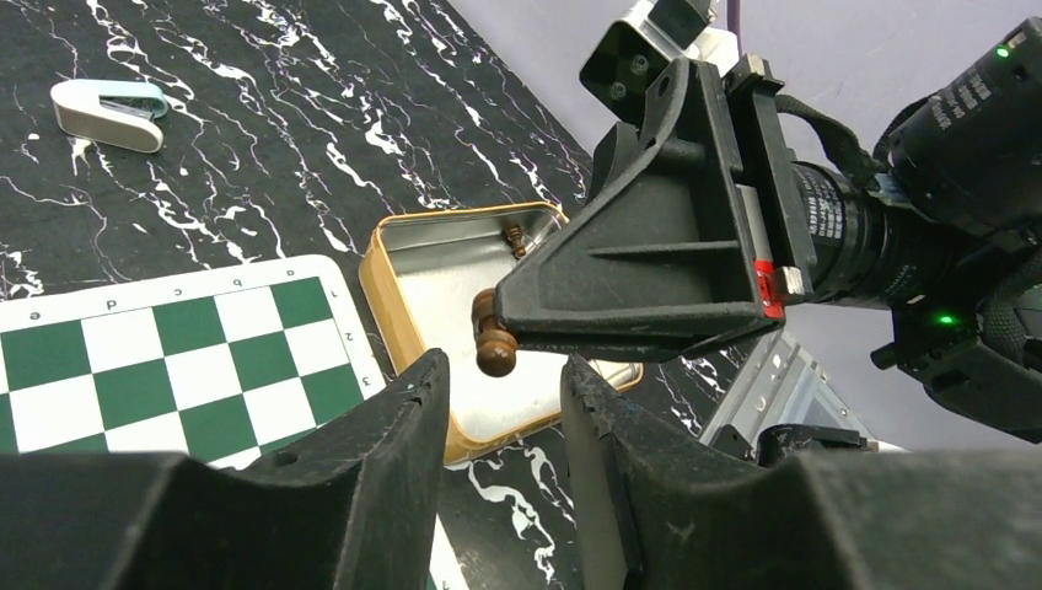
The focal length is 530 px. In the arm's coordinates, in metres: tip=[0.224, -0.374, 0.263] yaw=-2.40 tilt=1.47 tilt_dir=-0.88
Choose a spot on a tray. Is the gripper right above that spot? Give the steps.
Tray: pixel (439, 255)
Where the gripper would land: (502, 363)
Error right in the picture ≈ 0.054 m (measured parallel to the ground, though from here the point appears left of the landing spot)
Error up in the picture ≈ 0.223 m
Picture right, in the arm's axes = (cos(yaw), sin(yaw)) = (cos(-2.40), sin(-2.40)) = (-0.737, -0.675)
Picture up, in the arm's axes = (-sin(yaw), cos(yaw)) = (0.675, -0.737)
Move = error right × picture right + error up × picture up = 0.054 × (-0.737, -0.675) + 0.223 × (0.675, -0.737) = (0.111, -0.201) m
Target = tip + move = (0.224, -0.374) + (0.111, -0.201) = (0.335, -0.575) m
Length of the move = √(0.111² + (-0.201)²) = 0.230 m
Lined up (within 0.02 m)? 0.230 ≥ 0.02, so no
